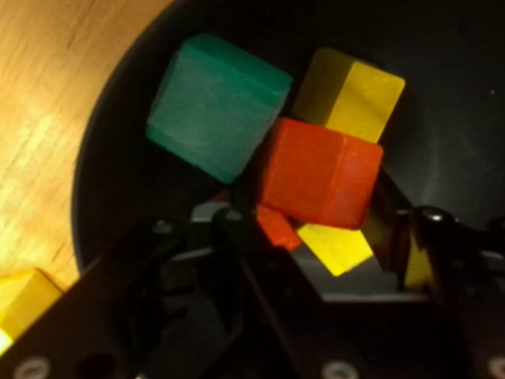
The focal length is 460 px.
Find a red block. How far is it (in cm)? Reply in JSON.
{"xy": [322, 169], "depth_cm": 14.8}
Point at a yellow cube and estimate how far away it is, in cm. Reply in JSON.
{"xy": [348, 96], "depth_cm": 16.2}
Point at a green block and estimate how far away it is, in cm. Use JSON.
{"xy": [224, 90], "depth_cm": 14.5}
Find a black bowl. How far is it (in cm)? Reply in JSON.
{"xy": [449, 2], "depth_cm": 14.1}
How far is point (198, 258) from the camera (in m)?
0.116
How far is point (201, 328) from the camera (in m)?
0.180
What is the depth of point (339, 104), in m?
0.163
